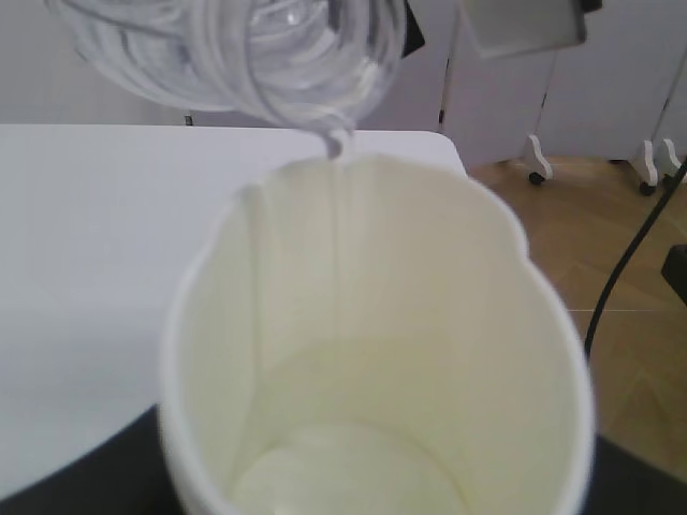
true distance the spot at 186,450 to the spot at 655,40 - 208.5 cm
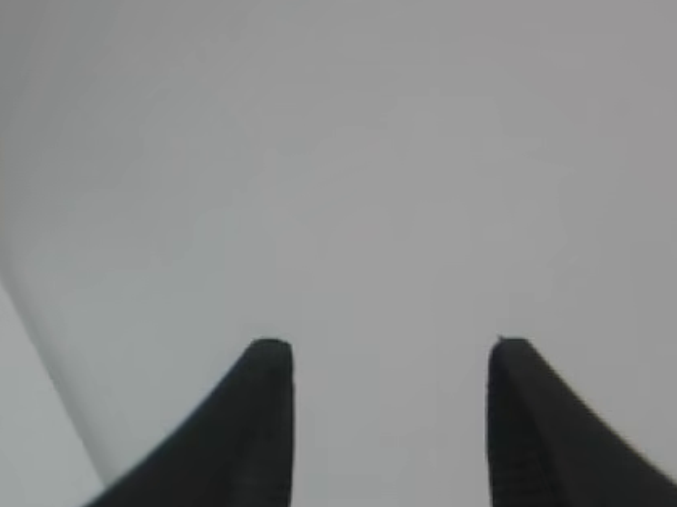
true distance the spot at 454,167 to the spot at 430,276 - 8.2 cm
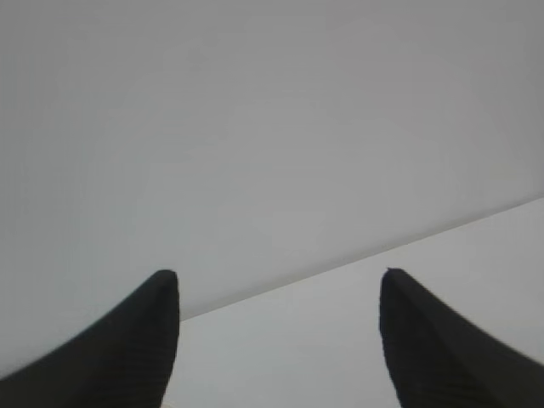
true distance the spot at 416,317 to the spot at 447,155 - 61.0 cm
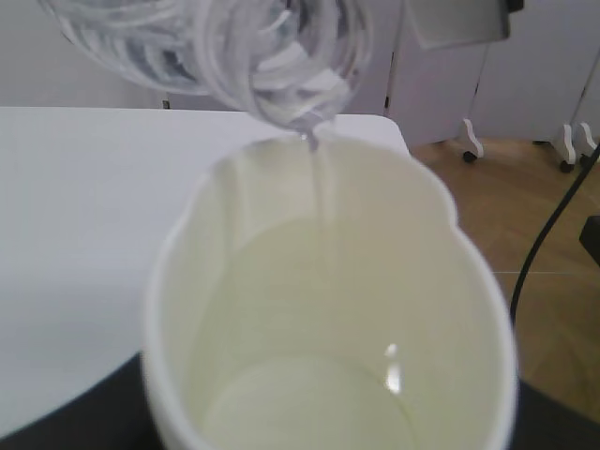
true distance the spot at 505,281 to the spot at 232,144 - 113.8 cm
